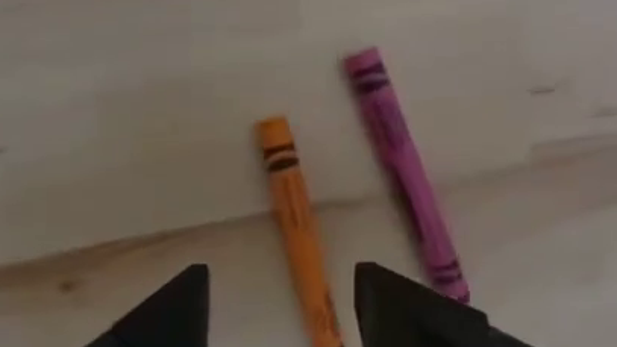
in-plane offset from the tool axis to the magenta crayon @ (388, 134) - Right by 3 cm, then up by 3 cm.
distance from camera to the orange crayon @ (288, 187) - 13 cm.
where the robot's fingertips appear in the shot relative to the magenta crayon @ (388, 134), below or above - Below.
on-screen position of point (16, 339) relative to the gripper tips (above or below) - Below.
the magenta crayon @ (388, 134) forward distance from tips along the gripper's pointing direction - 4 cm.
